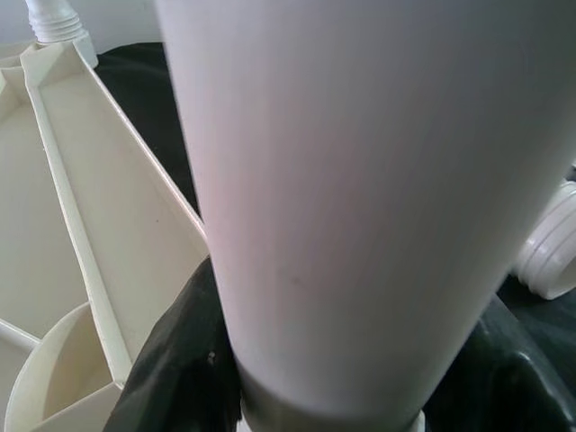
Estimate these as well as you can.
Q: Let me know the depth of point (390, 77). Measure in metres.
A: 0.036
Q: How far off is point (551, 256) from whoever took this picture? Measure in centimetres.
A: 14.6
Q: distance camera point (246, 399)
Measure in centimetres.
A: 6.7
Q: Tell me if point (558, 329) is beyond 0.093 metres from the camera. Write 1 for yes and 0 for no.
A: 1
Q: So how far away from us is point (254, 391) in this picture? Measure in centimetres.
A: 6.2
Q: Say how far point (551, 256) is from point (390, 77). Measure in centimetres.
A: 15.0
